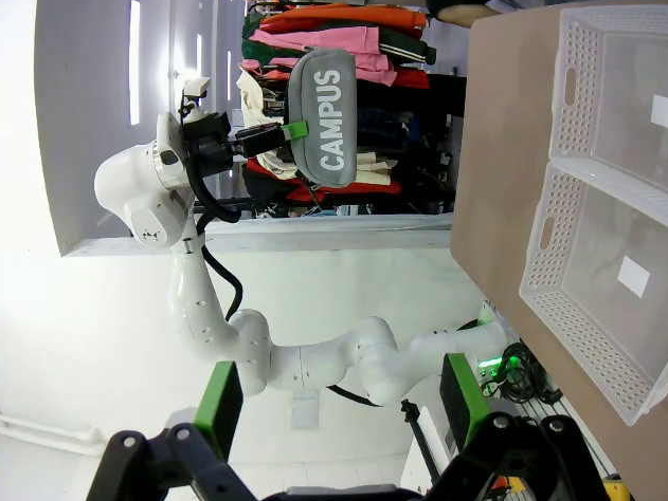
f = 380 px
Q1. Along the viewing direction, how far away is the pouch at pixel 325,116? No need to be exact. Use a full sentence.
A1. From the lens, the pouch at pixel 325,116 is about 54 cm away.

Q2. What is the true 3D distance from the pouch at pixel 325,116 to the point at 358,42? No need to be exact. Use a full sentence.
A2. The vector from the pouch at pixel 325,116 to the point at 358,42 has a length of 120 cm.

Q3. What's the depth of the point at 476,51 in this frame? No need to be exact. Use a full sentence.
A3. The point at 476,51 sits 74 cm from the camera.

Q4. Distance between the point at 149,384 and the point at 664,164 please
No need to be exact. Use a full sentence.
A4. The distance separating the point at 149,384 and the point at 664,164 is roughly 239 cm.

